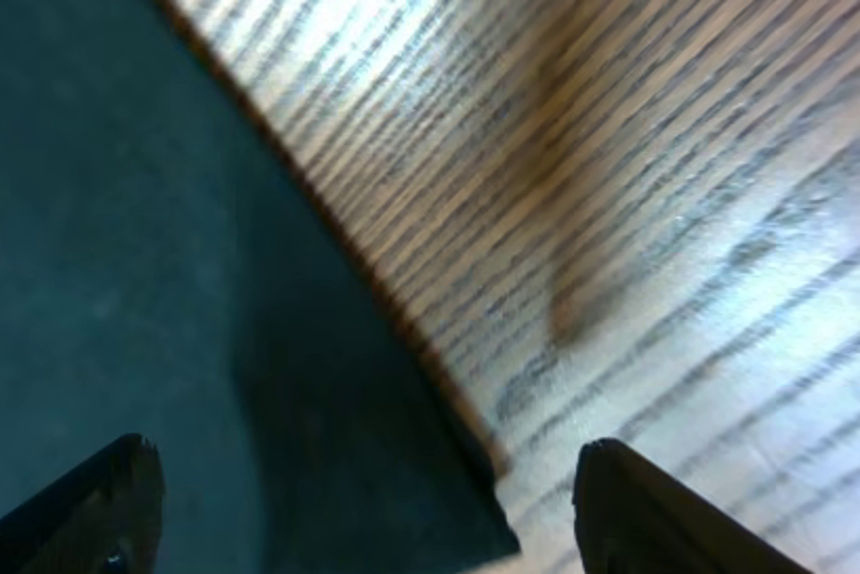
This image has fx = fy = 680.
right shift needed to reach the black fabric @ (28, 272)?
nope
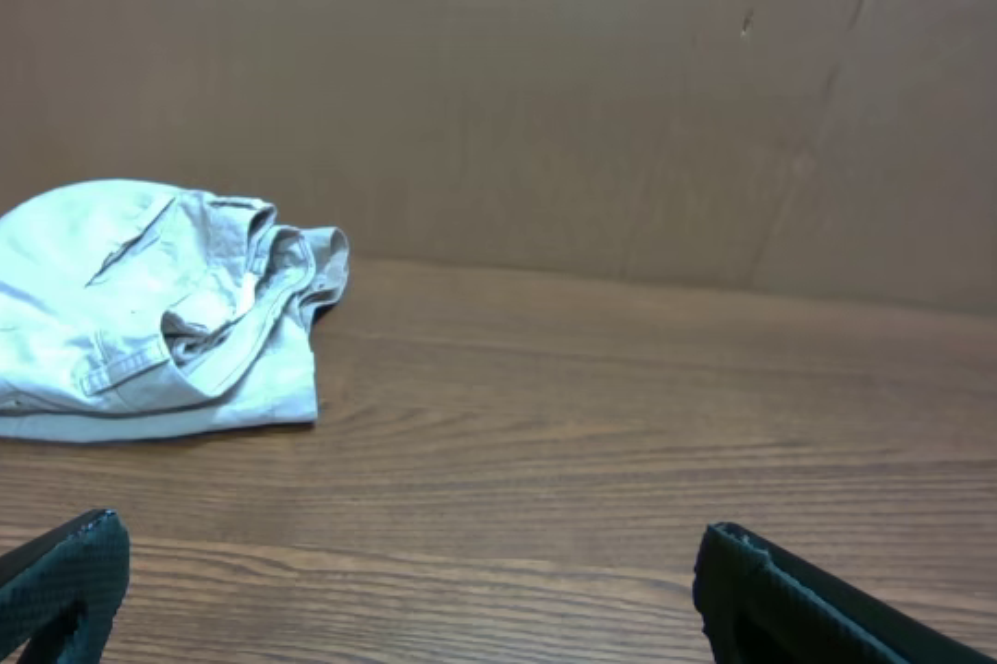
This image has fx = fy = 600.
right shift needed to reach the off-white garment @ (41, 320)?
nope
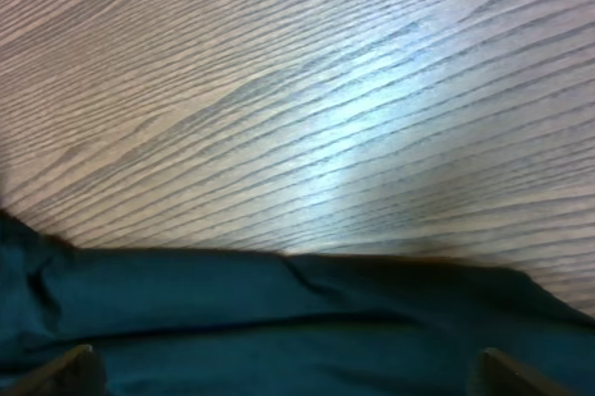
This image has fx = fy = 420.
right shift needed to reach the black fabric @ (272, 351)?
nope
